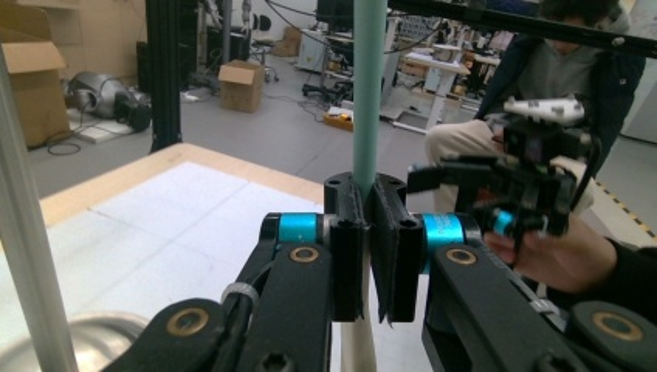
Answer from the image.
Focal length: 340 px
1. Is it the point at (x=262, y=183) or the point at (x=103, y=220) that's closer to the camera?
The point at (x=103, y=220).
2. What's the camera's distance to the point at (x=72, y=75)?
~2332 millimetres.
3. closer to camera: the point at (x=65, y=132) or the point at (x=543, y=213)?
The point at (x=543, y=213).
4. What's the distance from my viewpoint to the point at (x=68, y=113)?
~2082 millimetres.
5. Depth to the point at (x=154, y=357), please.
~48 millimetres.
6. How far is the point at (x=72, y=75) away from the point at (x=65, y=132)?
~710 millimetres.
